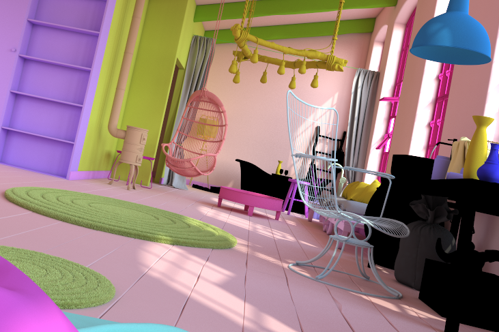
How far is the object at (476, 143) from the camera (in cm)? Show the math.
Opposite edges: (484, 115), (472, 178)
Real size ≈ 37.1 cm
Apparent size = √((484 − 472)² + (178 − 115)²) = 64 px
Focal length ≈ 610 px
Depth = focal length × real size / apparent size = 610 × 37.1 / 64 = 353.6 cm
